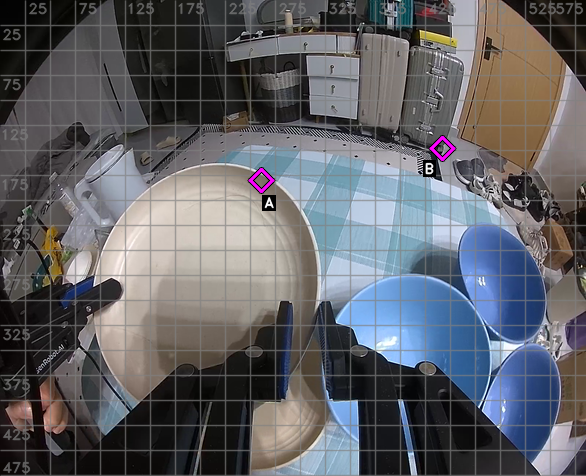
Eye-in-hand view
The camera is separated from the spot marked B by one thousand three hundred ninety-nine millimetres.
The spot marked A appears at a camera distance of one hundred seventy-nine millimetres.
